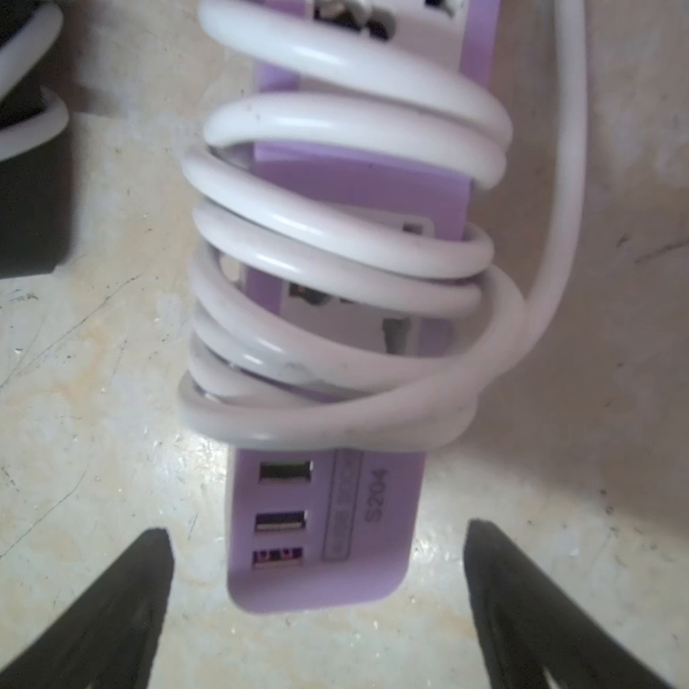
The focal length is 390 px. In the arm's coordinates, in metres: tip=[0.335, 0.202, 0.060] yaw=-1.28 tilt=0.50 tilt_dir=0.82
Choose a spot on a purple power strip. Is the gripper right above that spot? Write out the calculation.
Purple power strip: pixel (343, 563)
Spot straight below the gripper: (316, 561)
Gap right in the picture ≈ 0.006 m
Gap up in the picture ≈ -0.001 m
Picture right, in the arm's axes = (cos(yaw), sin(yaw)) = (cos(-1.28), sin(-1.28)) = (0.287, -0.958)
Picture up, in the arm's axes = (-sin(yaw), cos(yaw)) = (0.958, 0.287)
Move = gap right · picture right + gap up · picture up = 0.006 · (0.287, -0.958) + (-0.001) · (0.958, 0.287) = (0.001, -0.006) m
Target = tip + move = (0.335, 0.202) + (0.001, -0.006) = (0.336, 0.196) m
Length of the move = √(0.001² + (-0.006)²) = 0.006 m
Lined up (within 0.02 m)? 0.006 < 0.02, so yes
